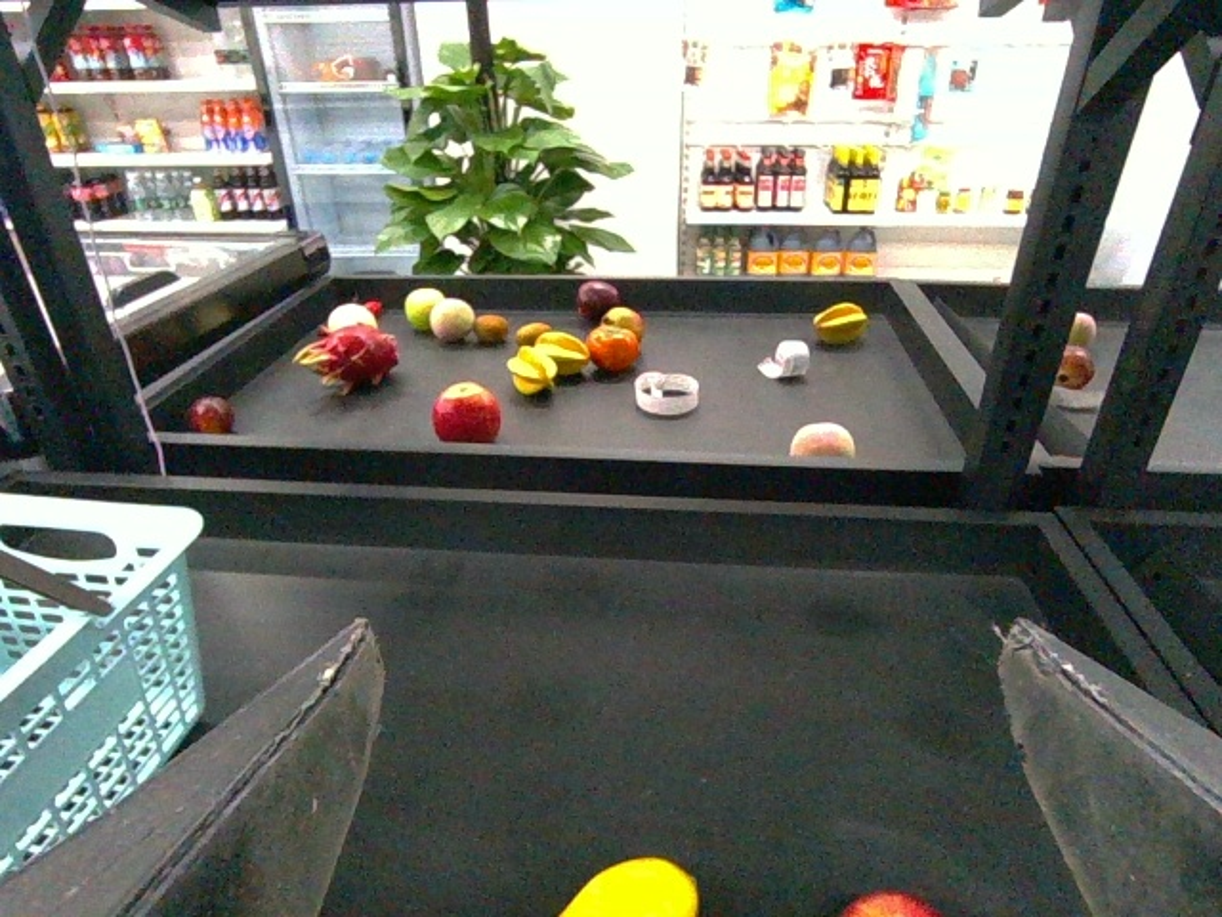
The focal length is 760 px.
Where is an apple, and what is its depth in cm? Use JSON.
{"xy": [464, 409], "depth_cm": 106.4}
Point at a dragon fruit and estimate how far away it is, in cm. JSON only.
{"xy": [354, 354], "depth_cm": 123.2}
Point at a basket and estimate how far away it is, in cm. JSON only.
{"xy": [100, 692], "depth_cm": 50.6}
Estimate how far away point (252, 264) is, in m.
1.428
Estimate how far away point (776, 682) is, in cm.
68.5
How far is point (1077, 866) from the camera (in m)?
0.085
